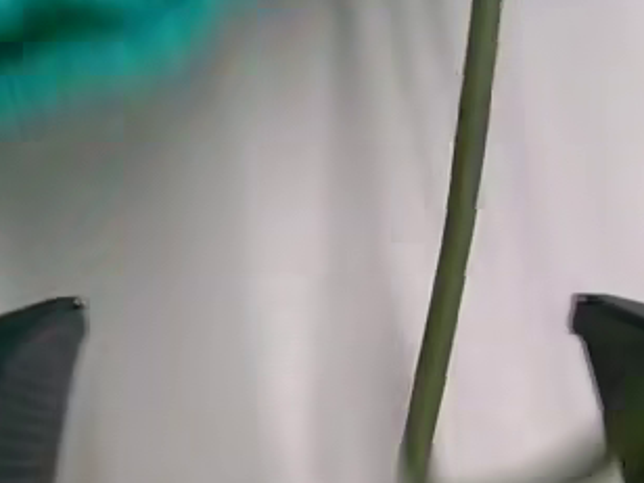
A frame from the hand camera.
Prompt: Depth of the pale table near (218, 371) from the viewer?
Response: 0.145 m.

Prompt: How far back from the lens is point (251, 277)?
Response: That's 0.151 m.

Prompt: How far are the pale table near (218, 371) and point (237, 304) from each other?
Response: approx 0.012 m

